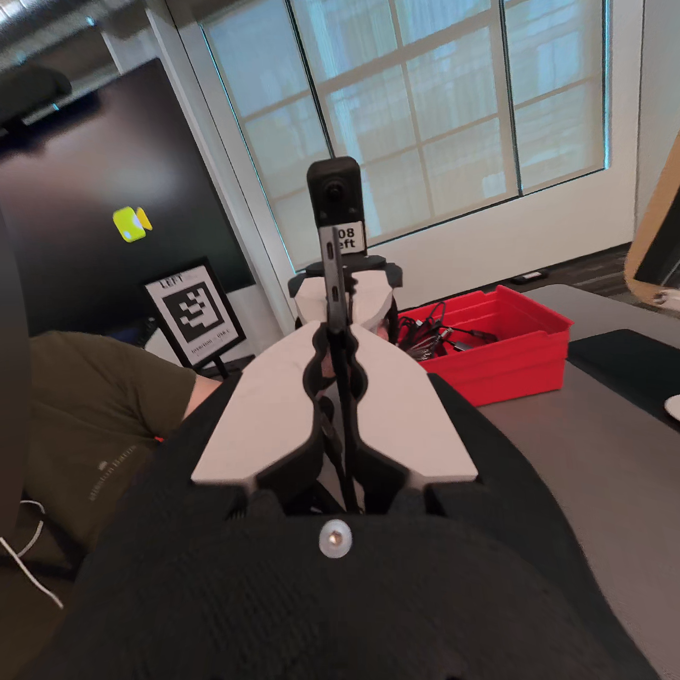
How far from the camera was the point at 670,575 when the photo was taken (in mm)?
204

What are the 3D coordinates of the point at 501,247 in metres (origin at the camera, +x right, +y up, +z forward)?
(1.560, 0.890, 2.753)

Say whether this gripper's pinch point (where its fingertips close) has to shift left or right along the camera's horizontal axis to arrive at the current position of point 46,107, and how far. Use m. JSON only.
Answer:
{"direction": "left", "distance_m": 1.219}

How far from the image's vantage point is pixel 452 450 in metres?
0.070

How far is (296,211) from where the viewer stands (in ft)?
9.086

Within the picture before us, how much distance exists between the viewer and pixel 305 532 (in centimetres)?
5.1

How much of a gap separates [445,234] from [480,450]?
3.022 m

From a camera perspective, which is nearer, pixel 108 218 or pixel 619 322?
pixel 619 322

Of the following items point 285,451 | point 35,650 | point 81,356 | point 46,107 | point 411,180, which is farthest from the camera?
point 411,180

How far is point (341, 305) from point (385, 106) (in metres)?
3.065

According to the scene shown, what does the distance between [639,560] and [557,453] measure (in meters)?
0.106

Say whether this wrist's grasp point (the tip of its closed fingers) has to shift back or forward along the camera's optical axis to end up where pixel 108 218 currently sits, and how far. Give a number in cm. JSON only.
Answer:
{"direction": "forward", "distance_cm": 124.8}

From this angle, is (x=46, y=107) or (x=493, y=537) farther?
(x=46, y=107)

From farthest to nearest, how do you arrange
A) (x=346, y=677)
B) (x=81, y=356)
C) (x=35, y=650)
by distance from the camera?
(x=81, y=356) > (x=35, y=650) > (x=346, y=677)

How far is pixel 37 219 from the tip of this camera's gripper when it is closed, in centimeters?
202.6

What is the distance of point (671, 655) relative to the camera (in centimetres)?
17.4

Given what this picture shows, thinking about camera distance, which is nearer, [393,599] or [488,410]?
[393,599]

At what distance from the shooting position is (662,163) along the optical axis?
2252mm

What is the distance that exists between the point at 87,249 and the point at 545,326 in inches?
76.45

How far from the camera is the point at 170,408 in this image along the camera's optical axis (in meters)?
0.418

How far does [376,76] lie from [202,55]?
1.418m

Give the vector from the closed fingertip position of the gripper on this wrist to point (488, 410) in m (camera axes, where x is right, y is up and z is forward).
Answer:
(0.211, -0.106, 0.256)

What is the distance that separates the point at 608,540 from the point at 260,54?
3388 millimetres

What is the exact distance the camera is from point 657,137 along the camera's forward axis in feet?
7.341

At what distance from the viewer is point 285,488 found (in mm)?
70

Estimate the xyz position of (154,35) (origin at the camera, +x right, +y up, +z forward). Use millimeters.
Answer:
(-1349, 2217, 2076)

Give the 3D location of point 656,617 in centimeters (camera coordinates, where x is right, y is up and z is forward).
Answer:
(20.9, -18.4, 18.9)
